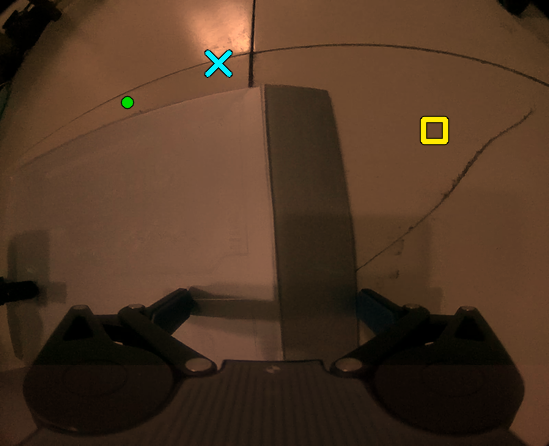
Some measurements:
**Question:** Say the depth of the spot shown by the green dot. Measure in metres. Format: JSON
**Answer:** {"value_m": 0.299}

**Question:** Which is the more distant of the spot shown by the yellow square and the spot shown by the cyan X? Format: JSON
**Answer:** {"value": "spot shown by the cyan X"}

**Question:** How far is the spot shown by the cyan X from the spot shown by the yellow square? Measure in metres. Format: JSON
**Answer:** {"value_m": 0.267}

